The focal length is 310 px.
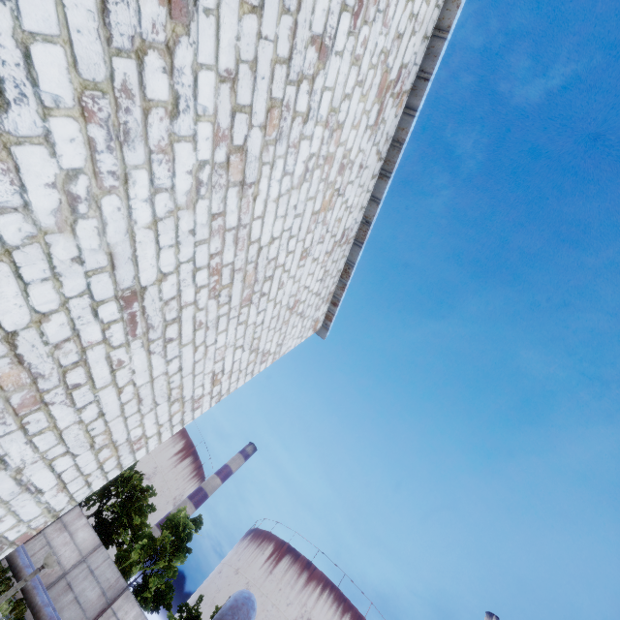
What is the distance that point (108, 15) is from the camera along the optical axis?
2227 millimetres

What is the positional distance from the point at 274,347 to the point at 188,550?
21384 mm

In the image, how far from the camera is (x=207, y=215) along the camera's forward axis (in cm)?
395

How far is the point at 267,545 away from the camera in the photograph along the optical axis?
253 ft

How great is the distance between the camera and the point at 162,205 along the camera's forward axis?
3.39 meters

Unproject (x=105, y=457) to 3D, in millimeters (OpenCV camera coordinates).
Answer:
(-3439, 2480, 5203)

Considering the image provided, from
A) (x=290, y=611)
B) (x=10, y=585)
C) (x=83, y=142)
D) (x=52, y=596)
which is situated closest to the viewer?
(x=83, y=142)

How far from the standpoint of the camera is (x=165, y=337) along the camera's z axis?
4.65m

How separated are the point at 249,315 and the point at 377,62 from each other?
4.73 m

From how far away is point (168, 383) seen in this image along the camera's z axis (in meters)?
5.37

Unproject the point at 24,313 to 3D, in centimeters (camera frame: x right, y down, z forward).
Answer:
(-271, 3, 294)

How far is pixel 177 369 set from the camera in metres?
5.36

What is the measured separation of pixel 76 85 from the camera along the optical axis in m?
2.31

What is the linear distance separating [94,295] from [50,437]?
86.3 inches

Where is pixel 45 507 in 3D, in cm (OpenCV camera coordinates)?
(-406, 302, 475)

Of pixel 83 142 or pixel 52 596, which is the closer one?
pixel 83 142

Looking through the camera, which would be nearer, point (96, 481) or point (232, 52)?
point (232, 52)

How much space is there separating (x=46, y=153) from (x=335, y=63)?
3.62 meters

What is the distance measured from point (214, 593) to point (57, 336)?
95.7 m

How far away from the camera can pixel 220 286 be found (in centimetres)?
496

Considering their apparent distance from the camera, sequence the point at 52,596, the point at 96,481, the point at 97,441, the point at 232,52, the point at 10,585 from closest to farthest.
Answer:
the point at 232,52 < the point at 97,441 < the point at 96,481 < the point at 10,585 < the point at 52,596

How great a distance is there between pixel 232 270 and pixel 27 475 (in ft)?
12.7

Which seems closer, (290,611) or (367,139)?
(367,139)
